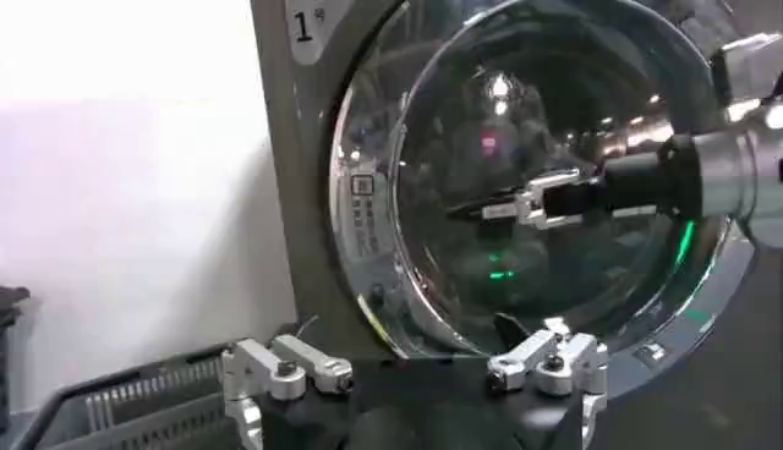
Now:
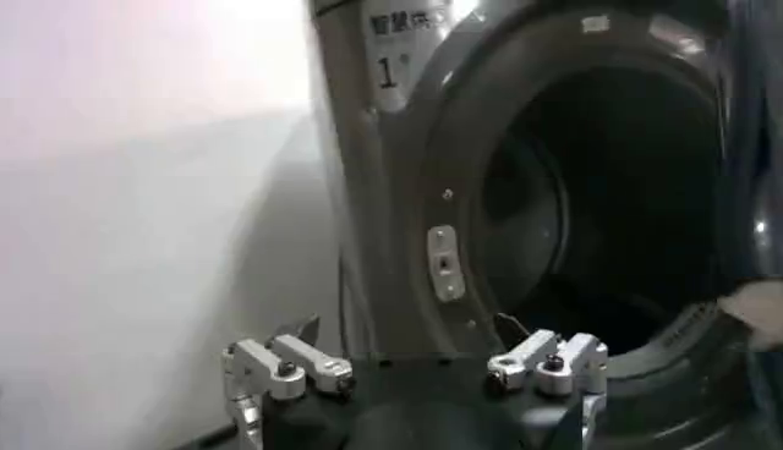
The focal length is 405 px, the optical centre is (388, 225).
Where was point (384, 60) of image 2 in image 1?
[300, 14]
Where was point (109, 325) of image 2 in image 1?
[124, 250]
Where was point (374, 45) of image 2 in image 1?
[292, 3]
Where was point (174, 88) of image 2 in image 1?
[186, 34]
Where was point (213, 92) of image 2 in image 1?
[223, 40]
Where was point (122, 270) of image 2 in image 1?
[136, 203]
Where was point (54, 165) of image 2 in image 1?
[79, 102]
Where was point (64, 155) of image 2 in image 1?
[87, 93]
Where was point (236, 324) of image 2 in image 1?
[235, 261]
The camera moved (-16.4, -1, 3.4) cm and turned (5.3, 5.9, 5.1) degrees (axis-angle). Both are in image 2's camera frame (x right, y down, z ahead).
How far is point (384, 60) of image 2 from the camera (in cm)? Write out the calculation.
In image 1: (300, 14)
Lens distortion: small
Corrected for the turn = (300, 14) rotated by (-5.3, -5.9, -5.1) degrees = (243, 64)
Disparity in x = 243 − 384 = -141 px
Pixels from centre = 243 − 388 = -145 px
Depth = (focal length × move right − pixels from centre × move ahead) / disparity = (405 × (-16.4) − (-145) × 3.4) / (-141) = (-6642 − (-493)) / (-141) = -6149 / (-141) = 43.6 cm
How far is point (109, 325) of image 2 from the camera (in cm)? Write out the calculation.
In image 1: (124, 250)
Lens distortion: small
Corrected for the turn = (124, 250) rotated by (-5.3, -5.9, -5.1) degrees = (61, 319)
Disparity in x = 61 − 109 = -48 px
Pixels from centre = 61 − 388 = -327 px
Depth = (focal length × move right − pixels from centre × move ahead) / disparity = (405 × (-16.4) − (-327) × 3.4) / (-48) = (-6642 − (-1111.8)) / (-48) = -5530.2 / (-48) = 115.2 cm
